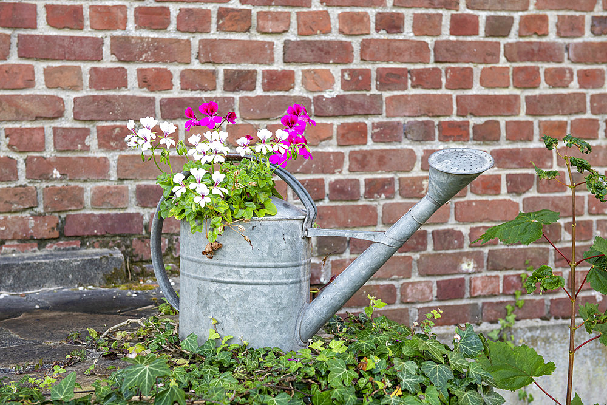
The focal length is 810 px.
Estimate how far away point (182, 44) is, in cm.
211.6
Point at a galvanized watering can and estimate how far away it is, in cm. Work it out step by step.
Location: (284, 264)
Endpoints: (179, 313), (493, 162)
Apparent span = √((493 - 179)² + (313 - 162)²) = 348 px
Real span ≈ 64.9 cm
Depth = focal length · real span / apparent span = 810 · 64.9 / 348 = 151.1 cm
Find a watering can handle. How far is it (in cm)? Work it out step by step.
Location: (161, 220)
Endpoints: (152, 262), (301, 185)
Apparent span = √((301 - 152)² + (262 - 185)²) = 168 px
Real span ≈ 33.4 cm
Depth = focal length · real span / apparent span = 810 · 33.4 / 168 = 161.0 cm
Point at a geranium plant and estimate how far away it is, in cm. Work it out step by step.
Location: (220, 169)
Endpoints: (143, 160), (311, 156)
Apparent span = √((311 - 143)² + (160 - 156)²) = 168 px
Real span ≈ 31.4 cm
Depth = focal length · real span / apparent span = 810 · 31.4 / 168 = 151.4 cm
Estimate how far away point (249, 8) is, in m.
2.14
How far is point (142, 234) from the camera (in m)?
2.16
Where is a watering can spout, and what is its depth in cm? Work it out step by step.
Location: (397, 235)
Endpoints: (298, 333), (475, 149)
Apparent span = √((475 - 298)² + (333 - 149)²) = 255 px
Real span ≈ 46.7 cm
Depth = focal length · real span / apparent span = 810 · 46.7 / 255 = 148.3 cm
